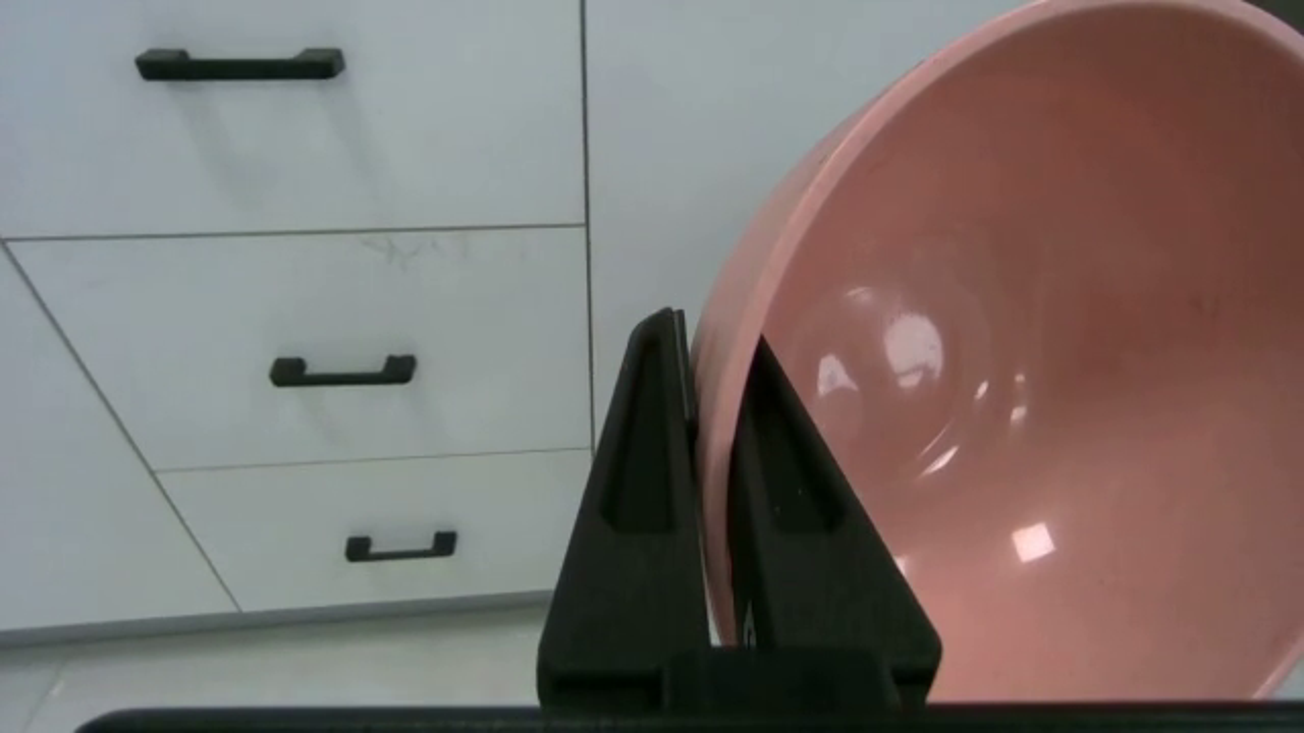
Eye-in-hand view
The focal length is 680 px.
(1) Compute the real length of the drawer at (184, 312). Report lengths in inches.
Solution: 14.5 inches.
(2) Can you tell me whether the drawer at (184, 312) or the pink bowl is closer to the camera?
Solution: The pink bowl.
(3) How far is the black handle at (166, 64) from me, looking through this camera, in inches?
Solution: 14.3 inches.
